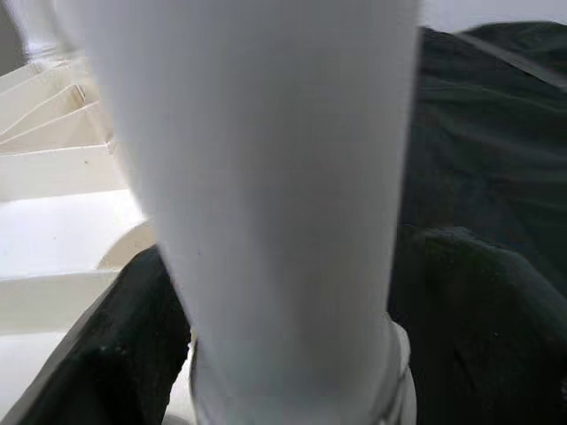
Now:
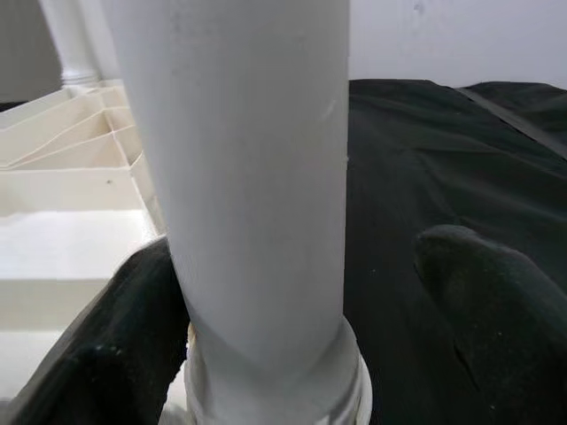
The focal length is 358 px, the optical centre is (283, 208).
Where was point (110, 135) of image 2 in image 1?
[82, 110]
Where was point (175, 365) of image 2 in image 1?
on the gripper
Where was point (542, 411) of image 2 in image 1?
on the gripper
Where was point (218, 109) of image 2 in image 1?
out of view
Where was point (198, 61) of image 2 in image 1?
out of view
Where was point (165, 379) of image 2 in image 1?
on the gripper
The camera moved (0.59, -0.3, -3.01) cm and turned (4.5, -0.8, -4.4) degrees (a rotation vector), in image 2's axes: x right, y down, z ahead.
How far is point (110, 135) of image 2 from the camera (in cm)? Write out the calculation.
In image 1: (82, 110)
Lens distortion: small
Corrected for the turn = (82, 110) rotated by (-4.5, 0.8, 4.4) degrees = (99, 126)
Shift in x = 99 - 110 = -11 px
Pixels from centre = 99 - 283 = -184 px
Depth = (focal length · move right - pixels from centre · move ahead) / shift = (358 · 0.59 - (-184) · (-3.01)) / (-11) = (211.22 - 553.84) / (-11) = -342.62 / (-11) = 31.1 cm
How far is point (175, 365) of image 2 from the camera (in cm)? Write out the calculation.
In image 1: it moves with the camera, so can't triangulate
Depth by eye ≈ 7.1 cm
